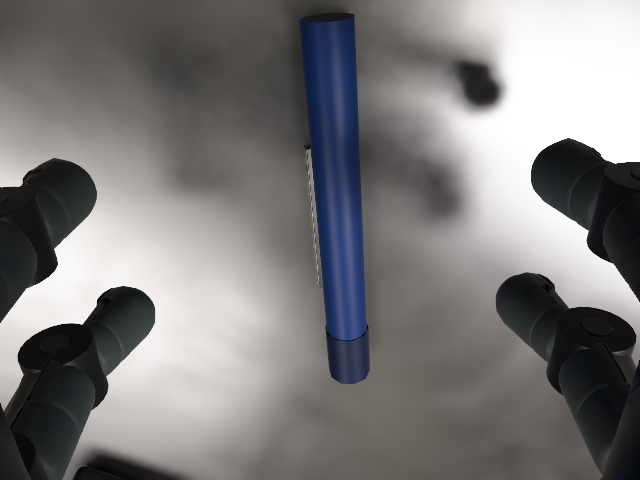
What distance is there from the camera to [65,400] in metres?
0.11

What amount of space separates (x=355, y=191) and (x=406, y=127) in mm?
24

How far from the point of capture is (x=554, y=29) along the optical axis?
0.14m

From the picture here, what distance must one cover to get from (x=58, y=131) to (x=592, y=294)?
7.15 inches

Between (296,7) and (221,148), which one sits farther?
(221,148)

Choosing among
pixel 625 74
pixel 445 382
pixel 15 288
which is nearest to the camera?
pixel 15 288

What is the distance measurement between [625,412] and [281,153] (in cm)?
11.7

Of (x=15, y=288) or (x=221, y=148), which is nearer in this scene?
(x=15, y=288)

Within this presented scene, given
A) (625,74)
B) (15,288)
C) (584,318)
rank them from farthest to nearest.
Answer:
(625,74) > (584,318) > (15,288)

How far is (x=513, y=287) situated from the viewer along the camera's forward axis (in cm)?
13.8

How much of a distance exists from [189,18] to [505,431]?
0.647 feet

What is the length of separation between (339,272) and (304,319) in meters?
0.04

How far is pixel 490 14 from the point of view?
138 millimetres

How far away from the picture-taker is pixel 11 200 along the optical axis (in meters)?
0.10

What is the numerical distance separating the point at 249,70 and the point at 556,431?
0.626ft

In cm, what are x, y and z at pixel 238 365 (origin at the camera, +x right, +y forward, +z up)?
(-3.1, 20.3, -4.8)

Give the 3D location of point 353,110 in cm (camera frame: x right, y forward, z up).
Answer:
(0.9, 14.0, 3.4)

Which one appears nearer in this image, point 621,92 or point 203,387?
point 621,92

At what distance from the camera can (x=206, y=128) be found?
0.15 m

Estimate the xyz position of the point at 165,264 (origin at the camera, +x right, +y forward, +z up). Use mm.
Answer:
(-52, 179, -8)

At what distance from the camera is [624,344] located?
11.5 cm

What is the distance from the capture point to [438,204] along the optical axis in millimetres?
167

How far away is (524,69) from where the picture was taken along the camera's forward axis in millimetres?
146
